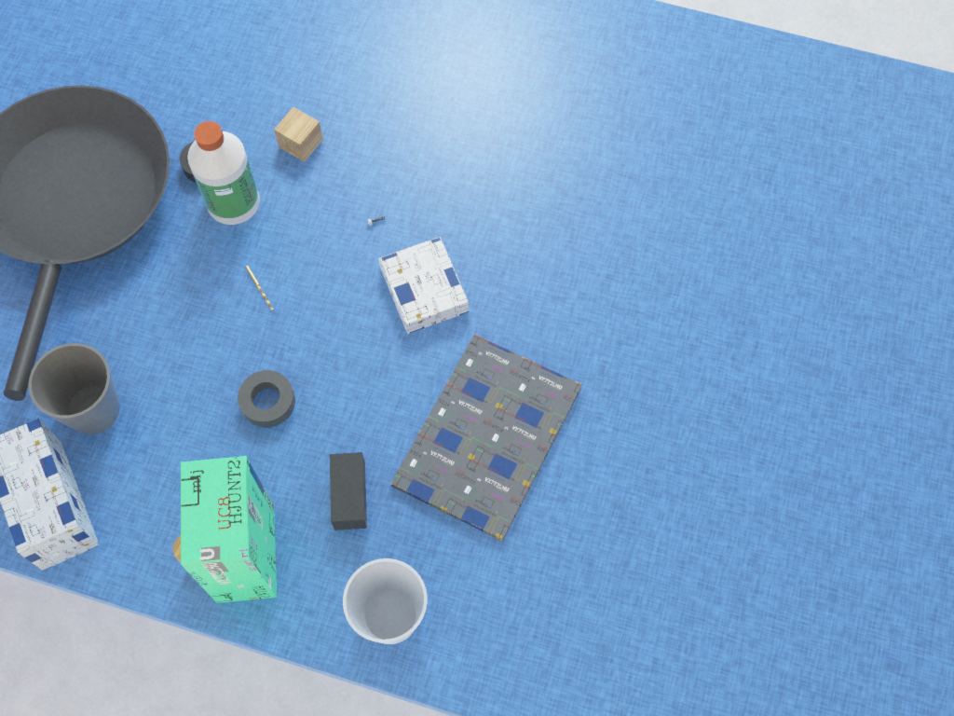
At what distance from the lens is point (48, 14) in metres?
1.595

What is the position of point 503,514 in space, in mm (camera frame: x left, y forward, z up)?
(-28, 1322, -164)

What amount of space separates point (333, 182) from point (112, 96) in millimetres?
283

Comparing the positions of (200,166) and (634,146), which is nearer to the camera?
(200,166)

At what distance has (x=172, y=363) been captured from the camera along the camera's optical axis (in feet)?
4.608

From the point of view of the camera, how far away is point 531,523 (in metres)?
1.329

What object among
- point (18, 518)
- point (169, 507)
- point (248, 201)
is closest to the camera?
point (18, 518)

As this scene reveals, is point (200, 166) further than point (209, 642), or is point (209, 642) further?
point (209, 642)

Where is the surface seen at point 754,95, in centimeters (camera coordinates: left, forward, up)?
(-33.9, 153.7, 32.1)

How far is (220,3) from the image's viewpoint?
159.9 cm

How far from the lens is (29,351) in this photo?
1.342 metres

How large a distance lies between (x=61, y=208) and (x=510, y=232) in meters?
0.530

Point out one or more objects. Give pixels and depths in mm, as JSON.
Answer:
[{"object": "pan", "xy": [73, 190], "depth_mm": 1488}, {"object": "block", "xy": [347, 491], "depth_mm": 1309}]

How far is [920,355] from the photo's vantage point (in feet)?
4.594

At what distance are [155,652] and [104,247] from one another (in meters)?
0.821

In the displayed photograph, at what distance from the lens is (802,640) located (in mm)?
1279

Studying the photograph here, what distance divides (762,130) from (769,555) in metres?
0.525

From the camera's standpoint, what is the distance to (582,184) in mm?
1491
